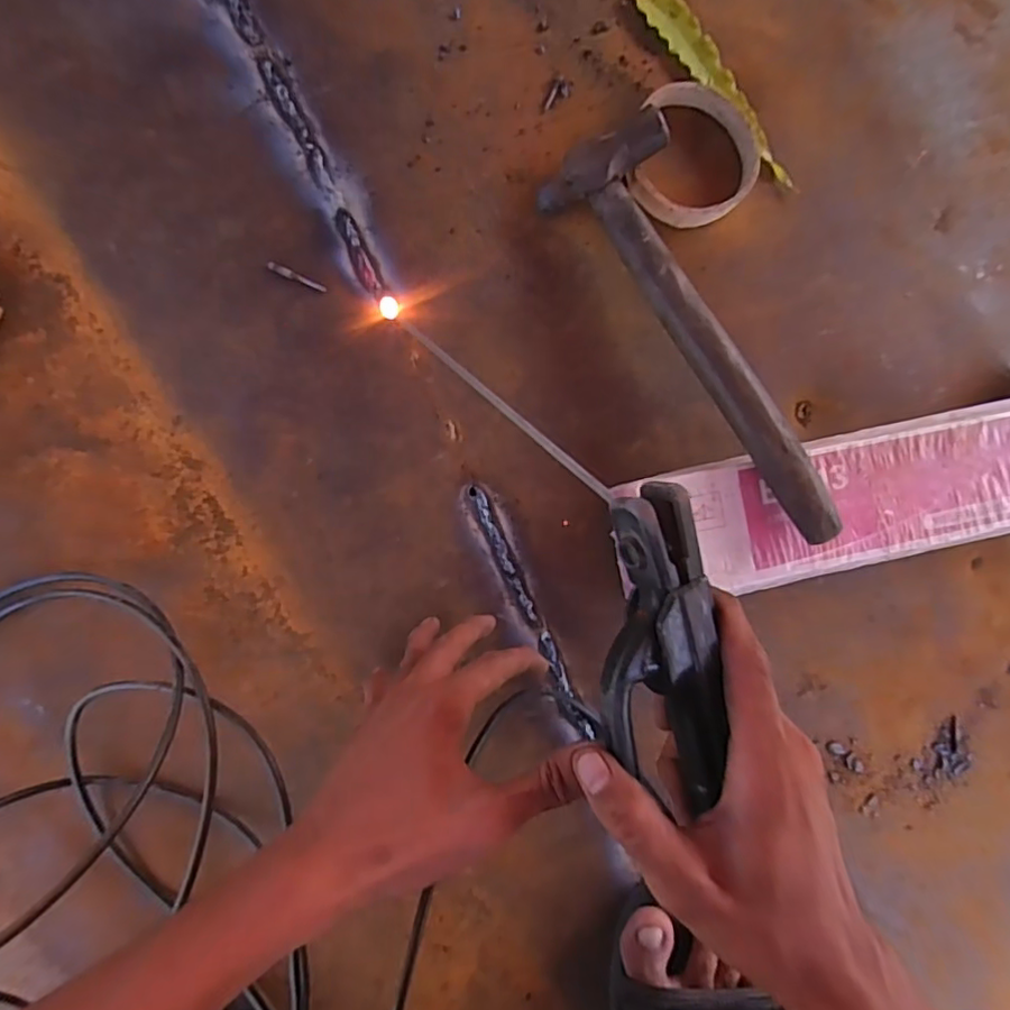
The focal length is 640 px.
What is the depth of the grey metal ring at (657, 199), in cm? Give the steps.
Endpoints: (694, 81), (694, 228)
Actual span ≈ 9.9 cm
Span in pixels = 228 − 81 = 147 px
Distance = focal length × actual span / span in pixels = 640 × 9.9 / 147 = 43.1 cm
